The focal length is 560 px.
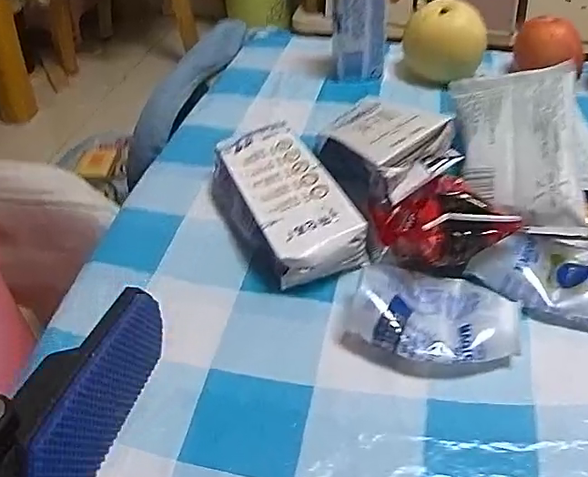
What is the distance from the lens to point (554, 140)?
325 mm

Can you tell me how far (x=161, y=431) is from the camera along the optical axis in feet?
0.862

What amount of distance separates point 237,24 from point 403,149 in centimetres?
37.2

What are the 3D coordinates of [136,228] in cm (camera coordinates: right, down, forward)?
(-10.9, -0.4, 37.5)

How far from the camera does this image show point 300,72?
536mm

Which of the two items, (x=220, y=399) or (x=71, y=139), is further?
(x=71, y=139)

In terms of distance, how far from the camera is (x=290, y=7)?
1.589 meters

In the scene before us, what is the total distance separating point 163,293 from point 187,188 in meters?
0.102

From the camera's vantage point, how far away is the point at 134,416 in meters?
0.268

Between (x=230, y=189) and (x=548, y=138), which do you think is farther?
(x=230, y=189)

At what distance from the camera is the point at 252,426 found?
263 millimetres

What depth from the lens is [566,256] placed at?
12.29 inches

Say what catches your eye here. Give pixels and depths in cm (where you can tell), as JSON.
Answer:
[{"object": "fruit", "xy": [448, 40], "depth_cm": 46.9}, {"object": "crumpled clear-and-blue bag", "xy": [430, 327]}, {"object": "table", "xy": [357, 459], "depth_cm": 24.7}]

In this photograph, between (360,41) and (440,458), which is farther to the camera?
(360,41)

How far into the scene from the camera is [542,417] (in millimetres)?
250

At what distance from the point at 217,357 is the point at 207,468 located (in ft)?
0.217

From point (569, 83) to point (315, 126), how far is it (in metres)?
0.209

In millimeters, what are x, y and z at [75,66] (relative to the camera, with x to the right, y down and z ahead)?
(-694, -495, 1580)
